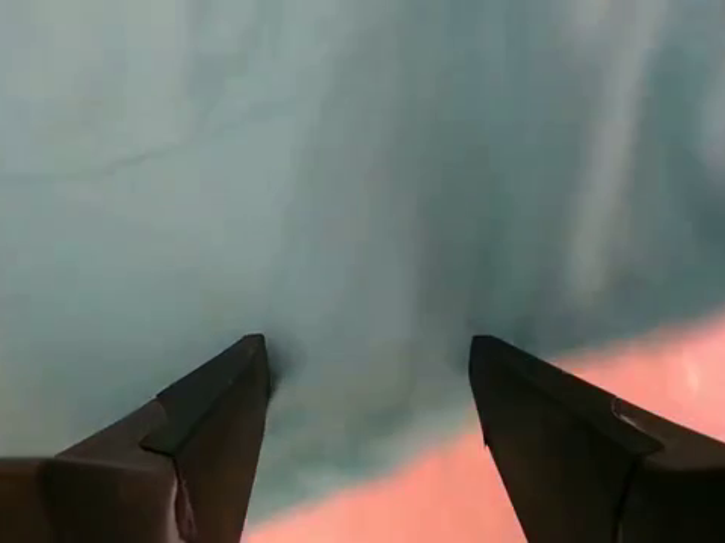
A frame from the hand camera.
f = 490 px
The actual distance between the spot at column 707, row 314 and the spot at column 582, row 423 is close to 11.0 centimetres.
For the spot at column 582, row 423 versus the spot at column 144, row 474, closer to the camera is the spot at column 144, row 474.
From the viewpoint of this photo, the spot at column 404, row 198 is 12.5 centimetres away.
The segment joining the spot at column 630, row 109 and the spot at column 144, row 474 has a length of 14.4 centimetres.
Measured point to point, the spot at column 577, row 122 and the spot at column 246, row 160 are 8.8 centimetres apart.
The estimated depth of the spot at column 707, row 314 from the camera is 15.2 centimetres.
